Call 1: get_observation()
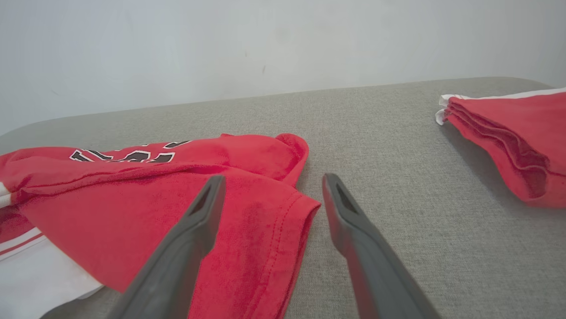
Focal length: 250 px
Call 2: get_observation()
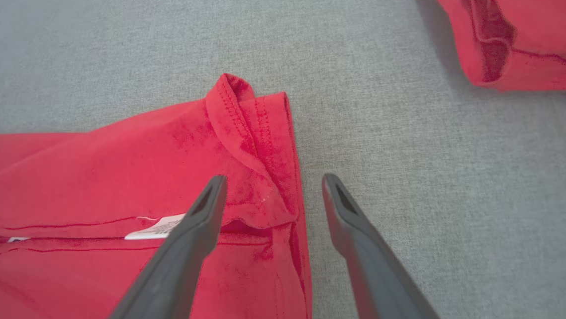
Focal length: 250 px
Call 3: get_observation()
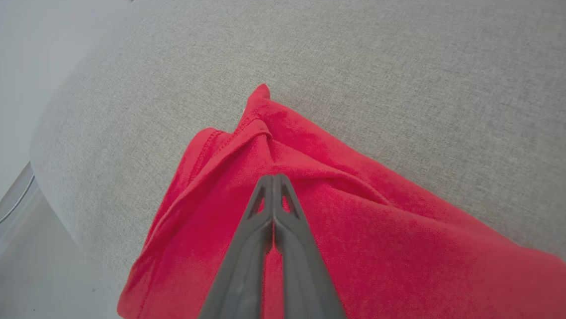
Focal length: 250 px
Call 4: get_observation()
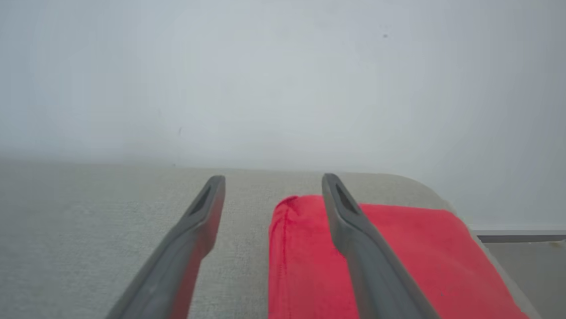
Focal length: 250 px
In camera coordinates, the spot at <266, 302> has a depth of 211 millimeters.
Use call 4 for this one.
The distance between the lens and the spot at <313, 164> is 553 millimeters.
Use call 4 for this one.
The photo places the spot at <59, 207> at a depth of 290 millimeters.
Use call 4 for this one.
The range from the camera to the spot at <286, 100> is 483 millimeters.
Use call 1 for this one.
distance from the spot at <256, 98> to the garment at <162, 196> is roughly 257 millimeters
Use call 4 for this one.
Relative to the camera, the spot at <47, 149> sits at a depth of 507 millimeters.
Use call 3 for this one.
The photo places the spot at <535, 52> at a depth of 157 millimeters.
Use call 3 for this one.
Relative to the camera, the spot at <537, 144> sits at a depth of 132 millimeters.
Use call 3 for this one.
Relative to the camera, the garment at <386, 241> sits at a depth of 124 millimeters.
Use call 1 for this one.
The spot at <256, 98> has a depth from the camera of 407 millimeters.
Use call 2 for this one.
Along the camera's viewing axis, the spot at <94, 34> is 222 millimeters out.
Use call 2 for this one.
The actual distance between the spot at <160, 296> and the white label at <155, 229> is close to 108 millimeters.
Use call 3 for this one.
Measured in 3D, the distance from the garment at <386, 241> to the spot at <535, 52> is 164 millimeters.
